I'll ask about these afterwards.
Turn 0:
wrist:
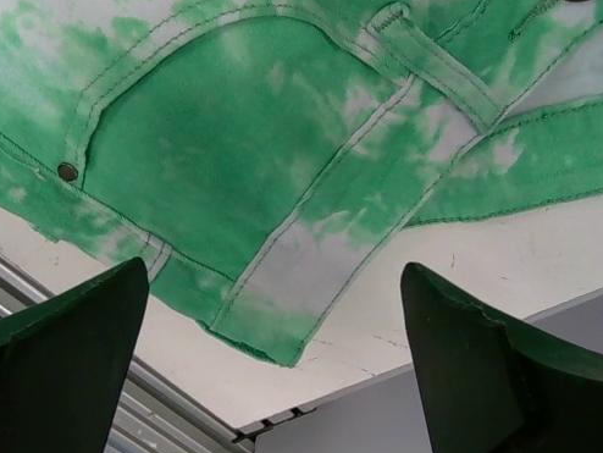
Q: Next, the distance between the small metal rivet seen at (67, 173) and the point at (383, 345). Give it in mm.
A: 184 mm.
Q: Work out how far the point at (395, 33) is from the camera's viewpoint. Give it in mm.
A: 145 mm.
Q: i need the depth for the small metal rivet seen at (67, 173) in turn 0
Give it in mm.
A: 174 mm.
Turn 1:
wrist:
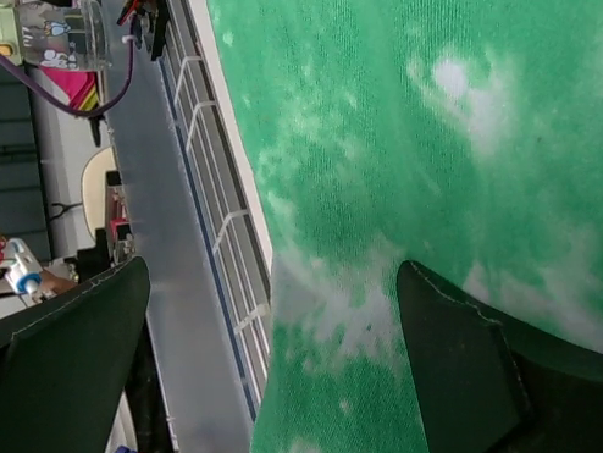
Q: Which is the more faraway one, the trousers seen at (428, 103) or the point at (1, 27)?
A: The point at (1, 27).
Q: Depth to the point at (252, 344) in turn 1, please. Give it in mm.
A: 342 mm.
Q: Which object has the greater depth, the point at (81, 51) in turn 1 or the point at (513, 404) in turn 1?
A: The point at (81, 51) in turn 1.
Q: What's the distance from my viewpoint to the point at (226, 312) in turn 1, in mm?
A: 386 mm.
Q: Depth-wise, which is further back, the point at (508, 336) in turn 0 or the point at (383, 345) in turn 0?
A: The point at (383, 345) in turn 0.
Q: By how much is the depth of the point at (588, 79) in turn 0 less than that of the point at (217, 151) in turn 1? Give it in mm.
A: 187 mm.
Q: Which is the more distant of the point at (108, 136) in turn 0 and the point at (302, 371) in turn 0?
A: The point at (302, 371) in turn 0.
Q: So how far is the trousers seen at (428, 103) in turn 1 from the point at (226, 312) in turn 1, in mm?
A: 292 mm.
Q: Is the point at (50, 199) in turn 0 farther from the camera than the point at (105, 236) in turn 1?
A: No.
